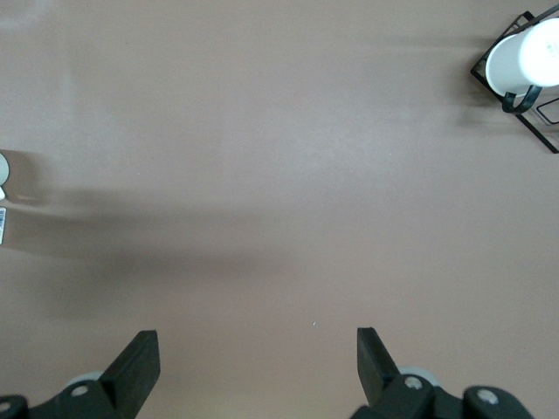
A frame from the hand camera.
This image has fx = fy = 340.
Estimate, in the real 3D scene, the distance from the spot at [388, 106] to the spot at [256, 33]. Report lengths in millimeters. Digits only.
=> 268
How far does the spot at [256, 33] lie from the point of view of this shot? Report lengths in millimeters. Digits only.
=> 594
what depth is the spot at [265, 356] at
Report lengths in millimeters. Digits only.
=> 670
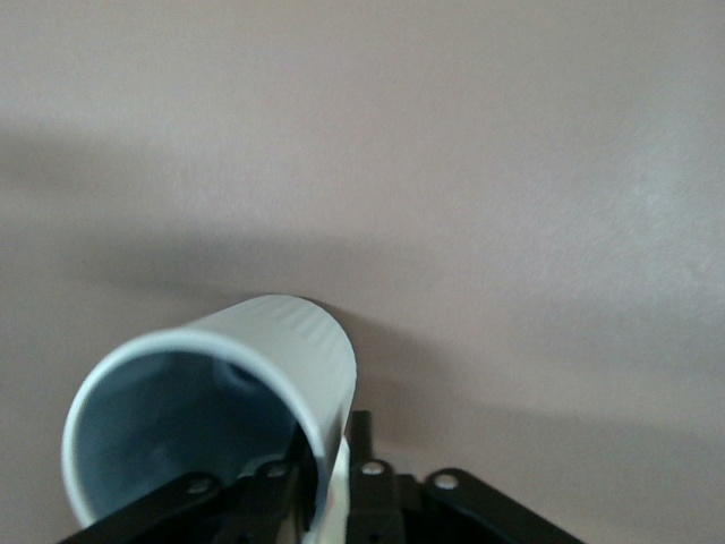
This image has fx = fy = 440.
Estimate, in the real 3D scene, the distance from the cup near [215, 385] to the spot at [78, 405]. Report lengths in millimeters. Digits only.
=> 73
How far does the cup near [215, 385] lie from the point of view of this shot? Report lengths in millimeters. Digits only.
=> 205
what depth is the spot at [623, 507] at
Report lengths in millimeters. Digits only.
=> 202
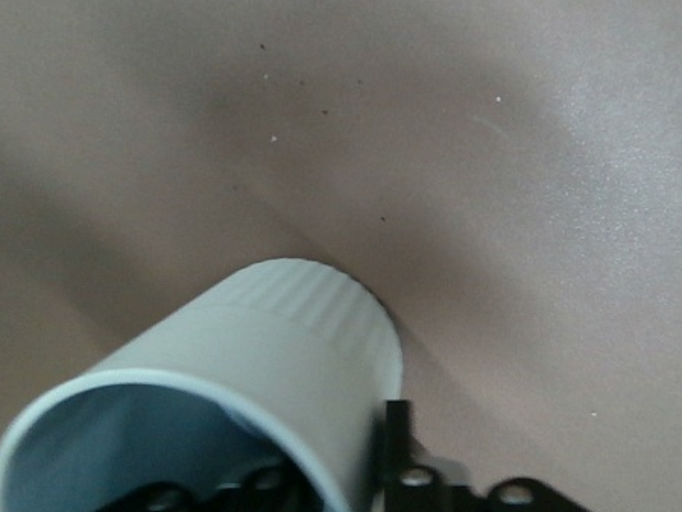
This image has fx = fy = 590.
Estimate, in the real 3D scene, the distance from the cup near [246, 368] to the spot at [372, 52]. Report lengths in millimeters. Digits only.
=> 108
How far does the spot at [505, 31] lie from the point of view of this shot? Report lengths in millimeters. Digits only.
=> 170
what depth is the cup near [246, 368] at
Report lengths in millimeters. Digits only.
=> 122
